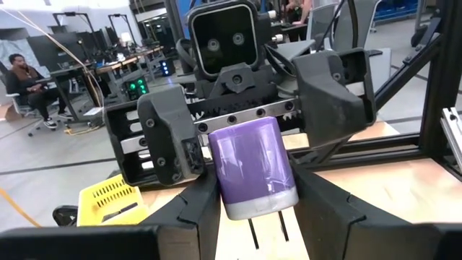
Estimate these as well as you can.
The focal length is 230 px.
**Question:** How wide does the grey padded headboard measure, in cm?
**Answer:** I can't see the grey padded headboard here.

